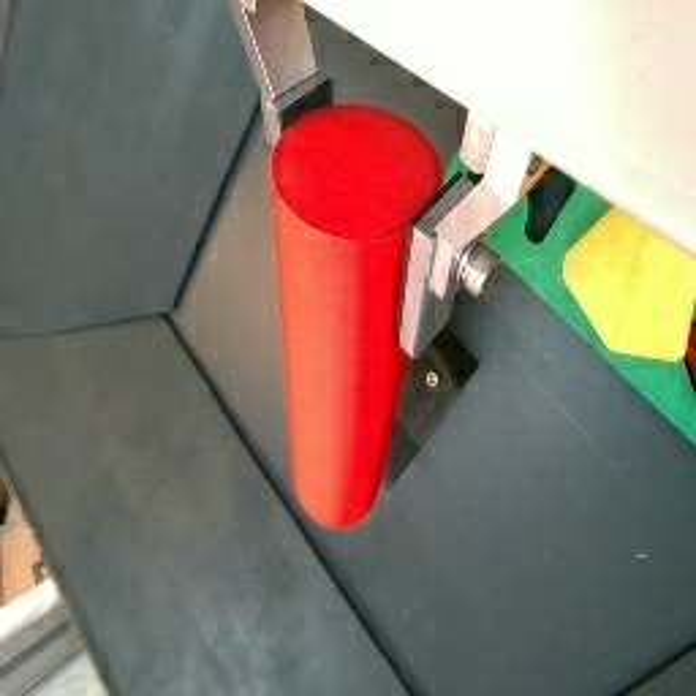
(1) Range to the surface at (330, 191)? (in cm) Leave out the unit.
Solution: 11.9
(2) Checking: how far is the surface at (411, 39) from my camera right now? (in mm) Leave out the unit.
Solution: 79
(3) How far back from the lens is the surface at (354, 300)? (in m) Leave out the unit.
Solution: 0.123
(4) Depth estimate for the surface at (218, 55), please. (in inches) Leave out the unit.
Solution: 15.6
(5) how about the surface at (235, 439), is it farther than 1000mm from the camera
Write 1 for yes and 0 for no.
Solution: 0
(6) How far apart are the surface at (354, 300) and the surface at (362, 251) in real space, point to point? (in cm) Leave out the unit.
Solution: 1.5
